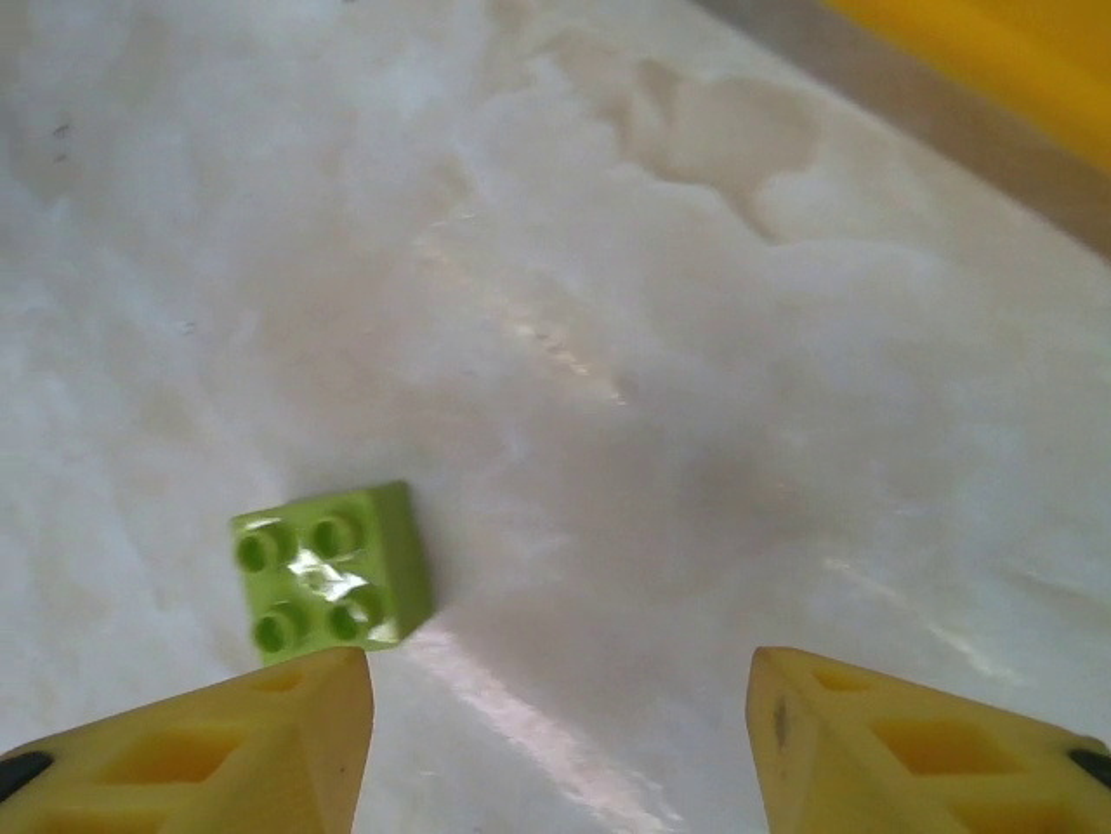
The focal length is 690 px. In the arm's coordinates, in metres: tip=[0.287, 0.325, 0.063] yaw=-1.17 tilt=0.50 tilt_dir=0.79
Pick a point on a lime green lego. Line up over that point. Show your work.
Lime green lego: at (334, 572)
Where the gripper would land: (606, 592)
Gap right in the picture ≈ -0.051 m
Gap up in the picture ≈ 0.007 m
Picture right, in the arm's axes = (cos(yaw), sin(yaw)) = (cos(-1.17), sin(-1.17)) = (0.390, -0.921)
Picture up, in the arm's axes = (-sin(yaw), cos(yaw)) = (0.921, 0.390)
Move = gap right * picture right + gap up * picture up = -0.051 * (0.390, -0.921) + 0.007 * (0.921, 0.390) = (-0.013, 0.050) m
New position = tip + move = (0.287, 0.325) + (-0.013, 0.050) = (0.274, 0.375) m
Distance to move = sqrt((-0.013)^2 + 0.050^2) = 0.052 m
Lined up to begin with (within 0.02 m)? 0.052 >= 0.02, so no
